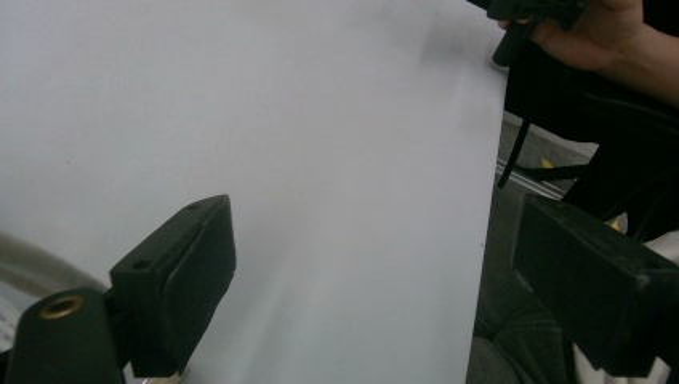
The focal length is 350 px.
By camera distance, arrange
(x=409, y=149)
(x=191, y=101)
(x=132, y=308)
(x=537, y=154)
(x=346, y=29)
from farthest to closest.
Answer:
1. (x=537, y=154)
2. (x=346, y=29)
3. (x=409, y=149)
4. (x=191, y=101)
5. (x=132, y=308)

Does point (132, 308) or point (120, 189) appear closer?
point (132, 308)

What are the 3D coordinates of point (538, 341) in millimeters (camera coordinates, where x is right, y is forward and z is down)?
(204, 353, 154)

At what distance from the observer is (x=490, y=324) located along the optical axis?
39.4cm

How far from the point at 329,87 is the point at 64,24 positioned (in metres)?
0.199

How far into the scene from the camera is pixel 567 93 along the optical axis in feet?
1.322

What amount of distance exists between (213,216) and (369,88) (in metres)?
0.259

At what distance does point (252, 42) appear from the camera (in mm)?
304

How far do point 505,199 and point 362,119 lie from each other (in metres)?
0.266

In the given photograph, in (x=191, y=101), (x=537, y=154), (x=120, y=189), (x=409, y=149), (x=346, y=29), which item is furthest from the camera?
(x=537, y=154)

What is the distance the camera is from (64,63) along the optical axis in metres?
0.230

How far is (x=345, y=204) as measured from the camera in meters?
0.235

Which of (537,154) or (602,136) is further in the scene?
(537,154)

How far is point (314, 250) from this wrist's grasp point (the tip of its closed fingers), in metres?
0.102

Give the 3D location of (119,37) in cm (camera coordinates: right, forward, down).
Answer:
(-16.6, 25.9, -11.6)

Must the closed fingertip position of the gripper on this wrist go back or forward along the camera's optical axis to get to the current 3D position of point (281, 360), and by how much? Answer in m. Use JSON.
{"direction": "forward", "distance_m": 0.056}

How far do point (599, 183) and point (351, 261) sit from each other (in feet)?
1.599

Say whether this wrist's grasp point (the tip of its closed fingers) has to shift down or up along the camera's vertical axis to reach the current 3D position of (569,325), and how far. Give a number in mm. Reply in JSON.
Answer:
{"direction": "down", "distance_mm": 21}

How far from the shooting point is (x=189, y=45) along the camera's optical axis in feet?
0.910

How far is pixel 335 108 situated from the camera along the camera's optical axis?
0.288 m

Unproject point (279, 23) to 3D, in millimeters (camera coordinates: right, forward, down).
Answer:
(-58, 333, -162)

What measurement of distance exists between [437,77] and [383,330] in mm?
270

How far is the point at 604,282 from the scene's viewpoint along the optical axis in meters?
0.065

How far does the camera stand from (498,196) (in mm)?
455

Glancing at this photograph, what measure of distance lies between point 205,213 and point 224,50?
0.246m

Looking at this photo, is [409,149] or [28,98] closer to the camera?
[28,98]

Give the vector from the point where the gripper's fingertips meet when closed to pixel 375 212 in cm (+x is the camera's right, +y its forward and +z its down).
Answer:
(1.5, 12.5, 0.6)
